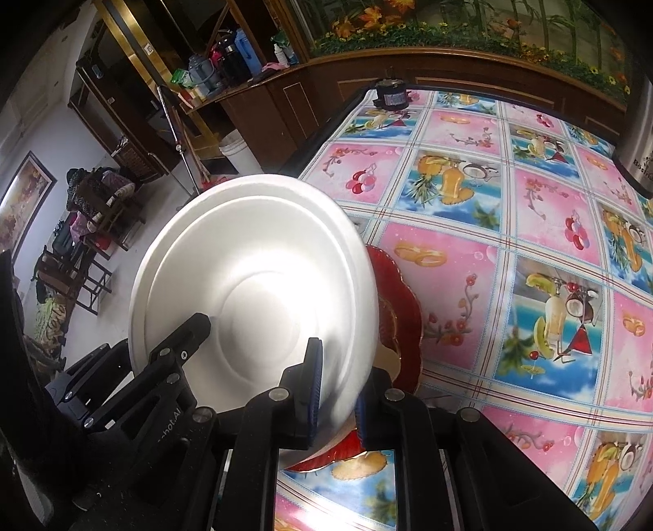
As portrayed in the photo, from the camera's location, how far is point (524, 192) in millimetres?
230

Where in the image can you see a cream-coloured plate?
[385,355]

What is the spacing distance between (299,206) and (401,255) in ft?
0.489

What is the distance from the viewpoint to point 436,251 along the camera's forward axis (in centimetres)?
23.3

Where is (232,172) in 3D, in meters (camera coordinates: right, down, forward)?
(-0.859, -0.924, 1.876)

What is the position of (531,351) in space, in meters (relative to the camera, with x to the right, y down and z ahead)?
(0.171, 0.060, 0.161)

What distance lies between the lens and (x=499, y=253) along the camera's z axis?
20.9cm

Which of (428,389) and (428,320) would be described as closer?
(428,389)

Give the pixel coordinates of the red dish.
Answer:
(402, 319)

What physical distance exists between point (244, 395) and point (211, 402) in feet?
0.076

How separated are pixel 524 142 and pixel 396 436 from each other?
44.1cm

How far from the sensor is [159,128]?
8.329 feet

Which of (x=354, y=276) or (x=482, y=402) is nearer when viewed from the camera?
(x=354, y=276)

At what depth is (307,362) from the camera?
9.7 centimetres

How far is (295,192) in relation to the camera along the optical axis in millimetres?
116

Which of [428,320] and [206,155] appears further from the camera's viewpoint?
[206,155]

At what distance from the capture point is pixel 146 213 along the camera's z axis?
2.335 m

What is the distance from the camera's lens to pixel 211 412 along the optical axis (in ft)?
0.217

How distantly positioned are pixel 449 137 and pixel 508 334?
0.300 metres
